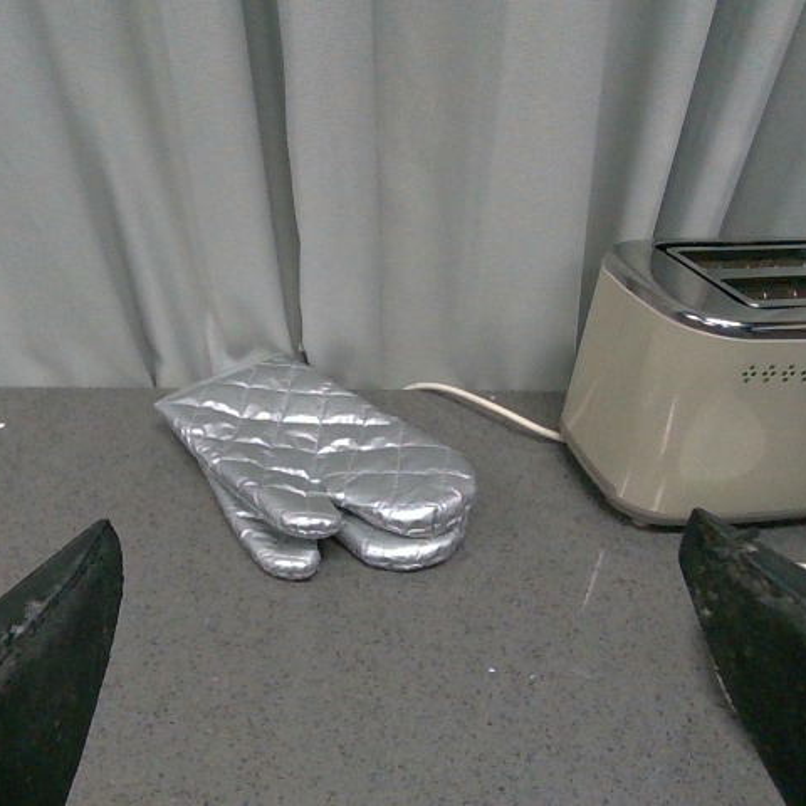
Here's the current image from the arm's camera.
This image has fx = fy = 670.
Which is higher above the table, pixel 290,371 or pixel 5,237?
Pixel 5,237.
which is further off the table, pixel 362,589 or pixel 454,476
Pixel 454,476.
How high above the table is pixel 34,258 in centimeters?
13.6 centimeters.
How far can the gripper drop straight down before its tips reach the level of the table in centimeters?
27.5 centimeters.
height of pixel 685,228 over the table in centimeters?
17.4 centimeters.
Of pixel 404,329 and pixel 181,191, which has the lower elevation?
Pixel 404,329.
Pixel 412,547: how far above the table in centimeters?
1.9 centimeters.
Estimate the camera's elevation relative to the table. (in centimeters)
34.5 centimeters.
